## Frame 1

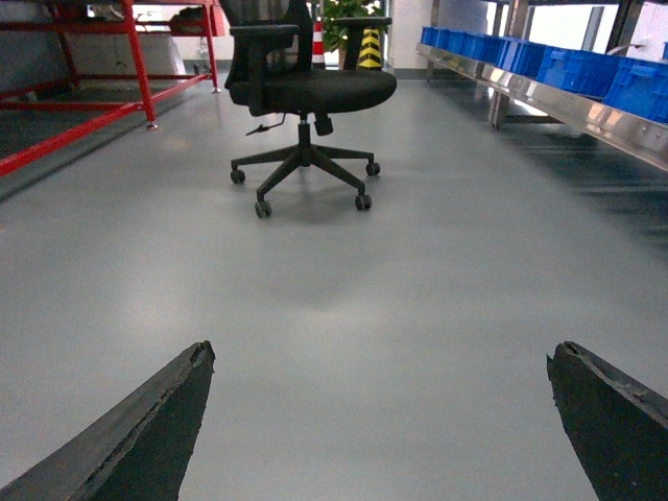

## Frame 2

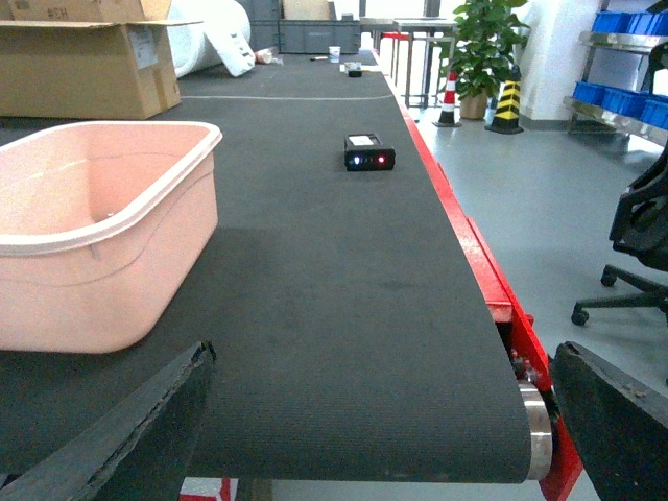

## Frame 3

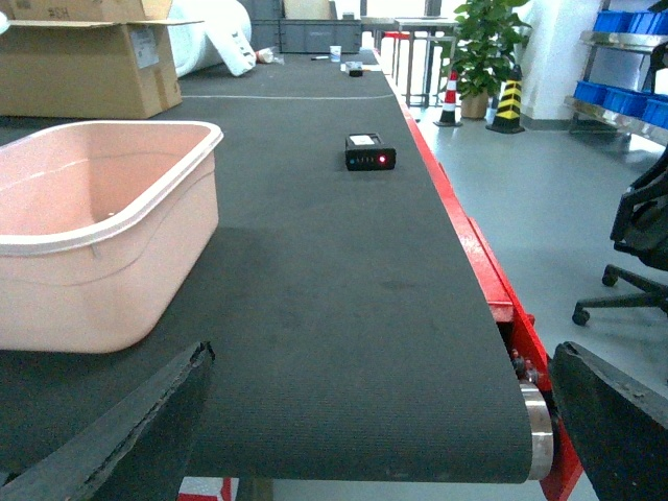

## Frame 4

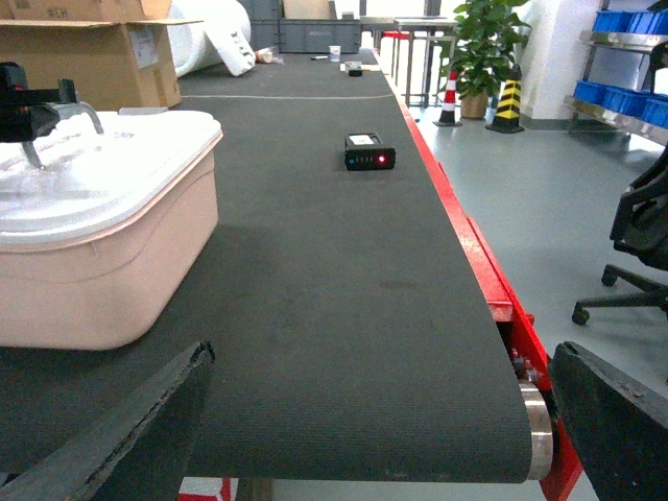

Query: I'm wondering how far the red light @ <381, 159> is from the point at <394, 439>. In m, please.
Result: 0.61 meters
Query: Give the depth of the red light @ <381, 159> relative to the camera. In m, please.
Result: 0.83 meters
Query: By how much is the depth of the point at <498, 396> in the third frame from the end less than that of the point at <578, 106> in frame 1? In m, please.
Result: 1.14 meters
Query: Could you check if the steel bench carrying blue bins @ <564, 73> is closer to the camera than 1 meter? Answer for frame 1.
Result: nope
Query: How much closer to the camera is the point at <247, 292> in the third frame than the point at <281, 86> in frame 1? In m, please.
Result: 0.87 meters
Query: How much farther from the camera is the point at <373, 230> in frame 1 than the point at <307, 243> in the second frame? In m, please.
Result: 0.85 meters
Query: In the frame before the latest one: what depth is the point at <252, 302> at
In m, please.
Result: 0.47 meters
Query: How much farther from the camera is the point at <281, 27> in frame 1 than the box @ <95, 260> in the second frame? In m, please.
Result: 0.89 meters
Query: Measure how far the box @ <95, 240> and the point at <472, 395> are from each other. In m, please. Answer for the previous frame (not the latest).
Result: 0.33 meters
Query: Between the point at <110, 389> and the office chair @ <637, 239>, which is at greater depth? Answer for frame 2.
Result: the office chair @ <637, 239>
